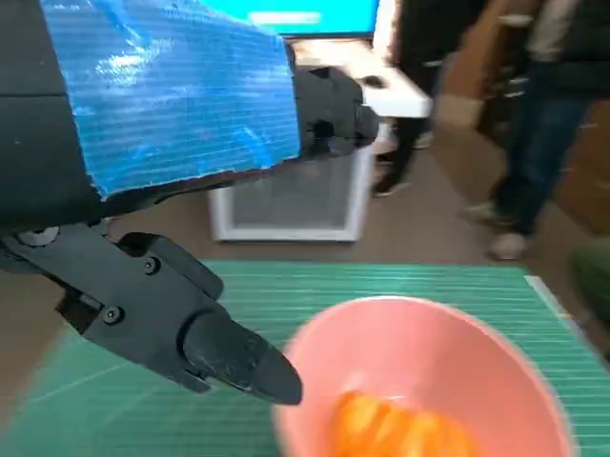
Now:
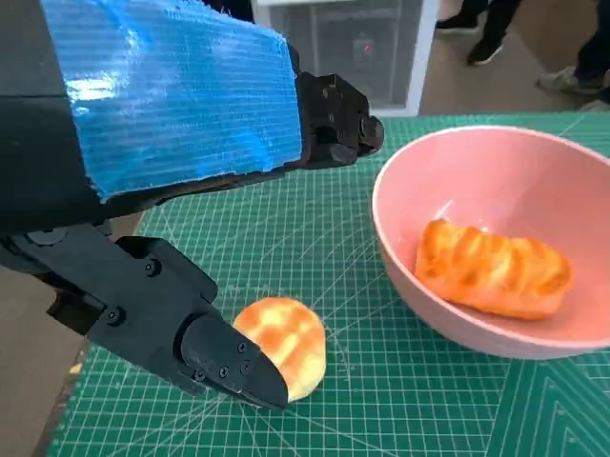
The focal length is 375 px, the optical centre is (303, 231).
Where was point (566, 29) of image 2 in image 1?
[480, 171]
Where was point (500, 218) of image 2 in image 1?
[415, 384]
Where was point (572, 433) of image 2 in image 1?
out of view
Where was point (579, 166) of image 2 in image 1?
[477, 344]
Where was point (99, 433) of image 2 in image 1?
out of view
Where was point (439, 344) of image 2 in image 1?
out of view
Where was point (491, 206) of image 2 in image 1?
[406, 371]
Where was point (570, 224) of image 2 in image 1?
[475, 399]
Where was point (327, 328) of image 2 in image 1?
out of view
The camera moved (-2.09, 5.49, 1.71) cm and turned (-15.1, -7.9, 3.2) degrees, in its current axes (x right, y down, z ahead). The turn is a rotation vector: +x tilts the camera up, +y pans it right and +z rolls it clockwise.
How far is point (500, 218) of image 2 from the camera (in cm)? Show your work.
Match in image 1: (415, 384)
Lens distortion: small
Corrected for the turn = (415, 384) rotated by (15.1, 7.9, -3.2) degrees = (470, 275)
Parallax in y = 275 − 218 = 57 px
Pixels from centre = 275 − 231 = 44 px
Depth = (focal length × move down − pixels from centre × move ahead) ÷ parallax = (375 × 5.49 − 44 × 1.71) ÷ 57 = (2058.75 − 75.24) ÷ 57 = 1983.51 ÷ 57 = 34.8 cm
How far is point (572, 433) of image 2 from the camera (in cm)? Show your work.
Match in image 1: out of view, so can't triangulate
Depth by eye ≈ 24.8 cm
